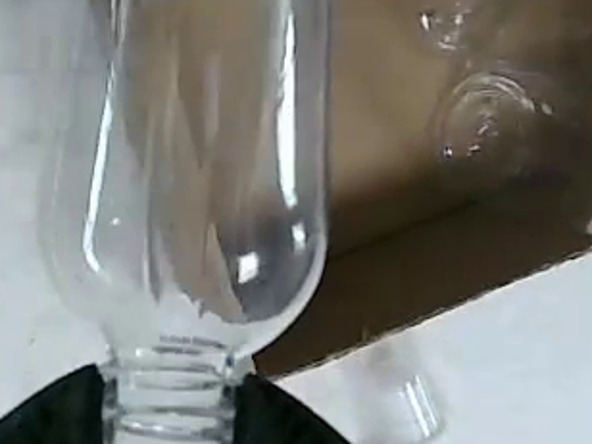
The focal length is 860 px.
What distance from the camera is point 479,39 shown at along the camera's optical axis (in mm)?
290

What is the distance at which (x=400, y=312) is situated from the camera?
24.4 cm

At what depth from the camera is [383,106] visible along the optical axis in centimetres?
28.5

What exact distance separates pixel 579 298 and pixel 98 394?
0.24 metres

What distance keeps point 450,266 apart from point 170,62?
0.496 feet

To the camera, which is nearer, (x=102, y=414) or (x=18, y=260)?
(x=102, y=414)

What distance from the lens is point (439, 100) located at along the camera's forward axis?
0.29 meters

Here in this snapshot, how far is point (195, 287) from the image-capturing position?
0.445ft

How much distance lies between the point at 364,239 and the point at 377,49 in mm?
60

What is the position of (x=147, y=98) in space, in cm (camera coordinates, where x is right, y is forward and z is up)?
(-2.3, 13.4, 1.9)

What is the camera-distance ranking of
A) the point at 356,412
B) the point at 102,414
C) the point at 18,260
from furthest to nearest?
the point at 356,412, the point at 18,260, the point at 102,414

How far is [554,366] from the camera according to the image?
0.33 meters

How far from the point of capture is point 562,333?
1.073ft

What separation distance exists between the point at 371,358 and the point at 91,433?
18.4 cm

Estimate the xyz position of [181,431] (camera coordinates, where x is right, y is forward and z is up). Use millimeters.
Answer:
(-17, 128, -32)

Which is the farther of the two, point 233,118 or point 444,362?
point 444,362

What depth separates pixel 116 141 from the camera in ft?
0.44
